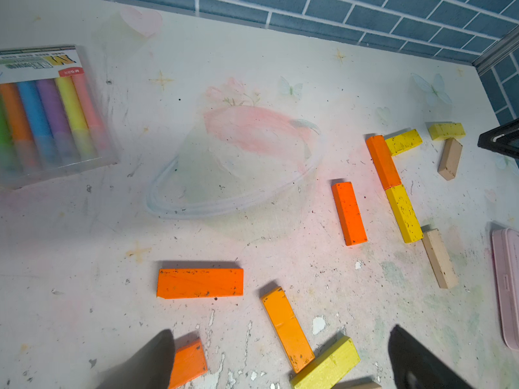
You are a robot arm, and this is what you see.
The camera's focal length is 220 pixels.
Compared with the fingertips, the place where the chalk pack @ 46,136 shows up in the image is higher.
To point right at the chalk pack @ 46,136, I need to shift 247 mm left and 46 mm up.
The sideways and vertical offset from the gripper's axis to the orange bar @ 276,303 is 6 mm left and 125 mm down.
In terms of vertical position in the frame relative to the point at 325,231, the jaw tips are further down.
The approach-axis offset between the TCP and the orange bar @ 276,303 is 121 mm.
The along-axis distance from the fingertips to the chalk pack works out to 174 mm.
